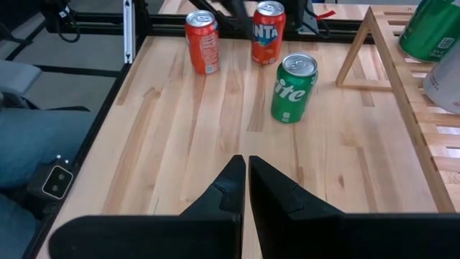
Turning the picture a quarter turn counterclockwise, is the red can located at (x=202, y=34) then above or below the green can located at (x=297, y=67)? below
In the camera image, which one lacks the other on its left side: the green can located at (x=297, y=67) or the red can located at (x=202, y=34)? the red can
